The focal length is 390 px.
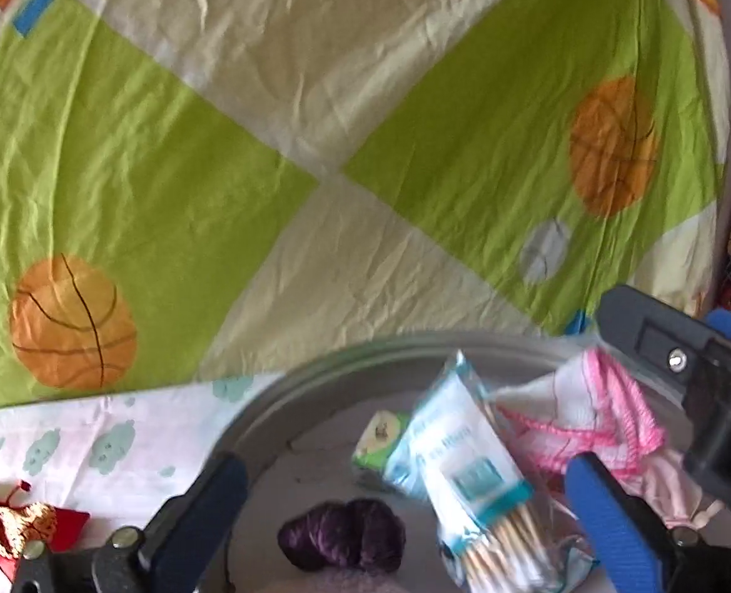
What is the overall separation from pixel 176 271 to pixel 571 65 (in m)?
0.408

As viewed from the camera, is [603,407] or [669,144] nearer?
[603,407]

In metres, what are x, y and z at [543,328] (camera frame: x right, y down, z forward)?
(0.198, 0.033, 0.393)

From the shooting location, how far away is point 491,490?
13.4cm

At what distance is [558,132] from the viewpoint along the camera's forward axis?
1.035 feet

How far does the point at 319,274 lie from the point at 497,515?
24.7cm

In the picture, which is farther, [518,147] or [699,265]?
[699,265]

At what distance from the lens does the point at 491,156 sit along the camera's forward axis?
1.049 ft

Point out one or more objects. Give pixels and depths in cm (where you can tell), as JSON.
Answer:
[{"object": "red pouch", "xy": [16, 529]}, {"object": "round metal basin", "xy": [316, 370], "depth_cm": 24.3}, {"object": "purple scrunchie", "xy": [344, 535], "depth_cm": 13.5}]

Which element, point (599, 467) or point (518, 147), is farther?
point (518, 147)

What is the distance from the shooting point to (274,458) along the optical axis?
0.743 feet

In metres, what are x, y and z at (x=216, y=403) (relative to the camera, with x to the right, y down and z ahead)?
(-0.132, 0.089, 0.307)

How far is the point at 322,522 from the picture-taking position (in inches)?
5.43

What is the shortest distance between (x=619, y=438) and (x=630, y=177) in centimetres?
33.0

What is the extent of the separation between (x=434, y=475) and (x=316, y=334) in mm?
222

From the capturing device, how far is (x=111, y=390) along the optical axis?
0.319 metres

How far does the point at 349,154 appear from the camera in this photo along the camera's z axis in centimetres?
28.3

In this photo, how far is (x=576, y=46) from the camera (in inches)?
11.04
